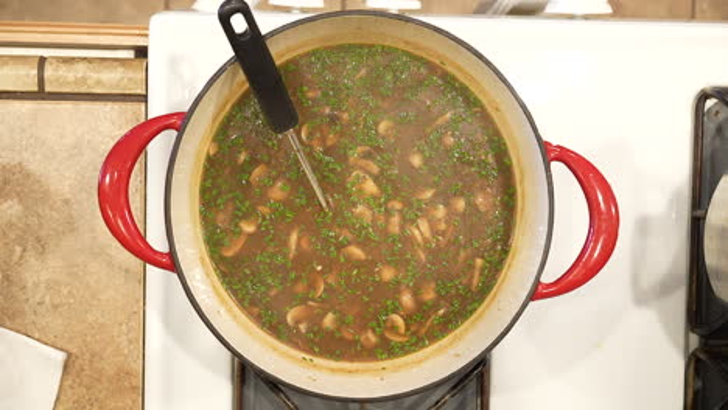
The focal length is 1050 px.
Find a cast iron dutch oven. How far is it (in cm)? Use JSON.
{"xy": [430, 356], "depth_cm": 80.8}
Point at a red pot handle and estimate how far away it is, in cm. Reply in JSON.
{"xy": [120, 188], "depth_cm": 73.9}
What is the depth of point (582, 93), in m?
0.837
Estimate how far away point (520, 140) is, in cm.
78.4
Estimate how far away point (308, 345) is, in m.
0.807
